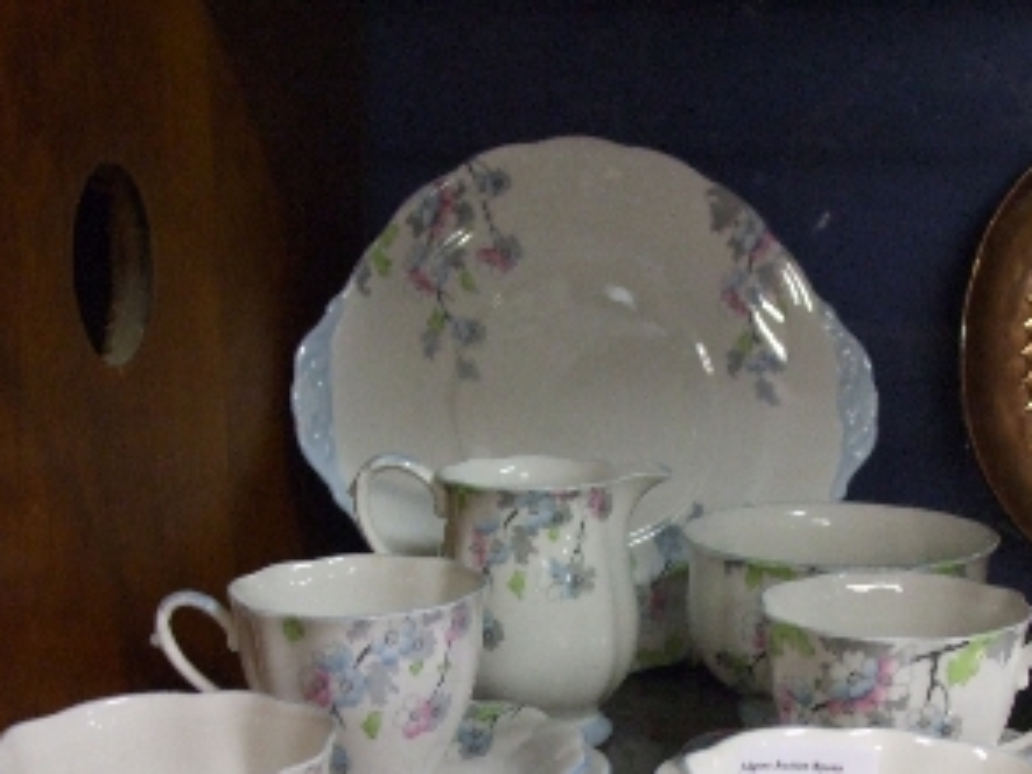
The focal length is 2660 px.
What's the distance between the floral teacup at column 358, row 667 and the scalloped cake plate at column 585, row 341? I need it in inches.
10.1
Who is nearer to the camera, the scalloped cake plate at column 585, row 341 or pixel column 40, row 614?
pixel column 40, row 614
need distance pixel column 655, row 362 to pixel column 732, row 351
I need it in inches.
1.2
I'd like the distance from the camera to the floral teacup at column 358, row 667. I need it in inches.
31.4
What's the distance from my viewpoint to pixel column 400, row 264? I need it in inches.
39.6
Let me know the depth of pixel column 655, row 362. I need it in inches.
39.7
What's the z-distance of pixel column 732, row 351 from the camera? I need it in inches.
39.5
